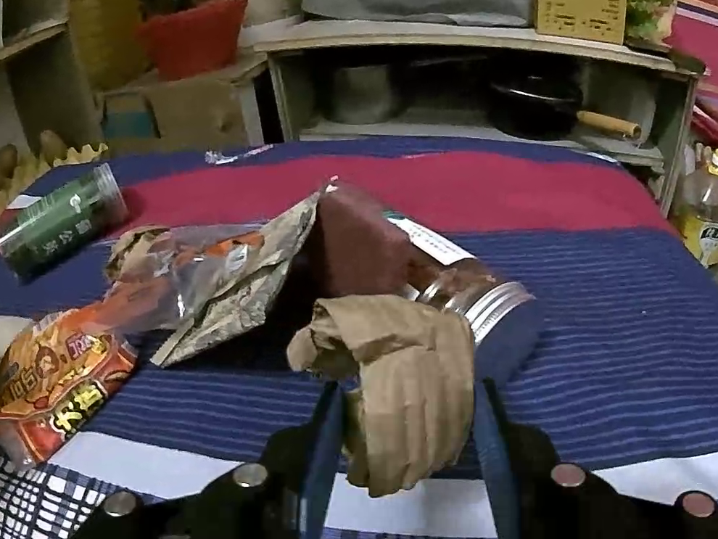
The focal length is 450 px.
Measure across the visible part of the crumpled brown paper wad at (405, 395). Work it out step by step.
Real size ≈ 5.5 cm
Opposite edges: (353, 295), (443, 468)
Size in the image = √((443 - 353)² + (468 - 295)²) = 195 px
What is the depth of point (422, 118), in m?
0.853
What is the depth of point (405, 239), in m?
0.176
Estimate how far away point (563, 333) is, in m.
0.227
